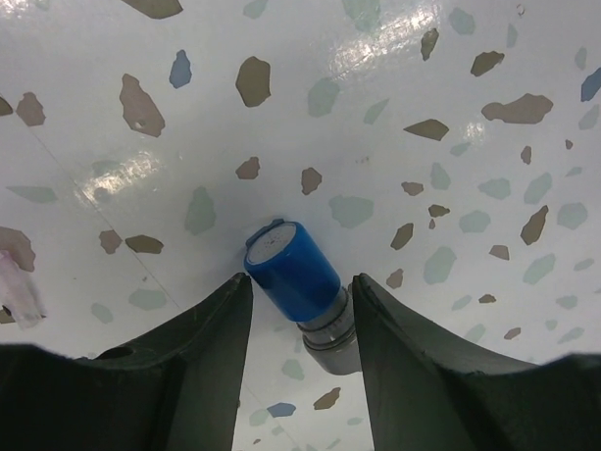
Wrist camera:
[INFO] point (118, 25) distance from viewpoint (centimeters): 12.0
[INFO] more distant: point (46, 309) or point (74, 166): point (46, 309)
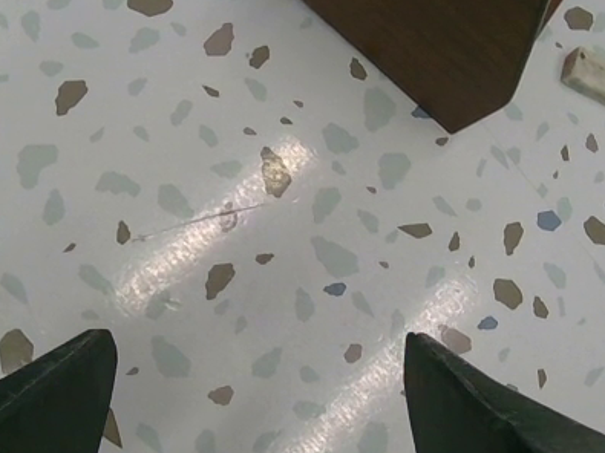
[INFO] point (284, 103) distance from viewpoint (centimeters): 30.0
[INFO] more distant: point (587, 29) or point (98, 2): point (587, 29)
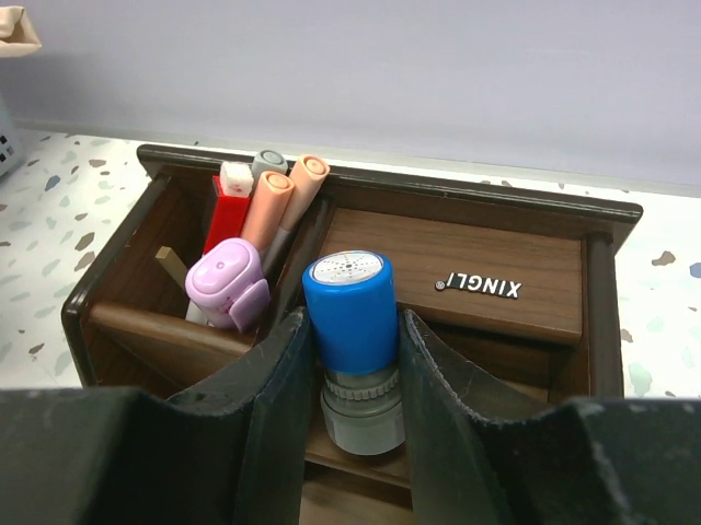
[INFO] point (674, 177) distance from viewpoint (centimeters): 36.0
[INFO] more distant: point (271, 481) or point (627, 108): point (627, 108)
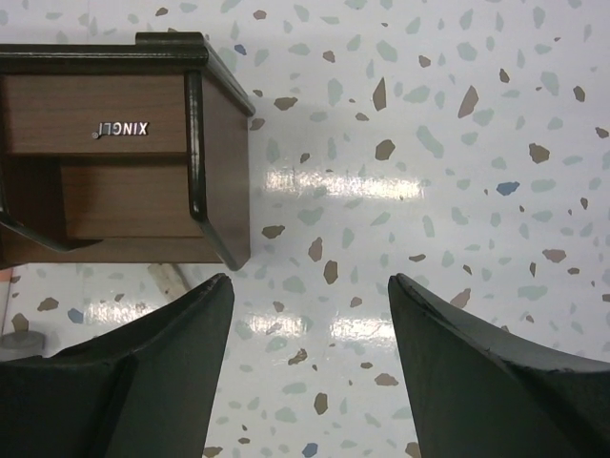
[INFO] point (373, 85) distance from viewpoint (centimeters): 31.1
